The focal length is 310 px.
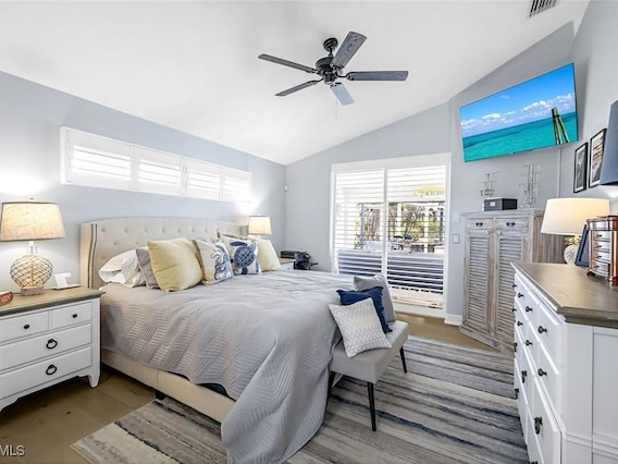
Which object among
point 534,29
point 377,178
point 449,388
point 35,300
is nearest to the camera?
point 35,300

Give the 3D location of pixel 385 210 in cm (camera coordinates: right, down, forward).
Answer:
(121, -34, 490)

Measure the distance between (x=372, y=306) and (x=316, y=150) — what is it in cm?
366

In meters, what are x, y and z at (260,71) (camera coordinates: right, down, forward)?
(-0.49, -1.60, 3.04)

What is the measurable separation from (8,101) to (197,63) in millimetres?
1497

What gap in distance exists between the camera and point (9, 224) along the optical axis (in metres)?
2.07

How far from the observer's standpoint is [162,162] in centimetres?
354

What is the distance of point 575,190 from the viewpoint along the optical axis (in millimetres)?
3004

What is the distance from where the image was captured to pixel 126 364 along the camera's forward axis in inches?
94.9

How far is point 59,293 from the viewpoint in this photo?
2.30m

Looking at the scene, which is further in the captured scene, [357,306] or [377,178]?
[377,178]

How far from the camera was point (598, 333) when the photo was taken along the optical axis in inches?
36.6

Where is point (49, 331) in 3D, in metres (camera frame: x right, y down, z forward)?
(-1.84, 0.70, 2.10)

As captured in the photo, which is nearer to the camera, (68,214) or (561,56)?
(68,214)

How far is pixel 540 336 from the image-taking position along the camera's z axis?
1.36 meters

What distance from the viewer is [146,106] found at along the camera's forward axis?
3118 mm

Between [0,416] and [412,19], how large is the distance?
4.33 m

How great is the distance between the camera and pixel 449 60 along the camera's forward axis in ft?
11.1

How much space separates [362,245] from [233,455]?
384cm

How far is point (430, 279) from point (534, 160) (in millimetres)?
1973

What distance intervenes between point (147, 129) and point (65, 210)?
4.07 feet

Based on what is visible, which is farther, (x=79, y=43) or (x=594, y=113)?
(x=594, y=113)

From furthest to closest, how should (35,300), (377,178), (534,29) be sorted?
(377,178) → (534,29) → (35,300)
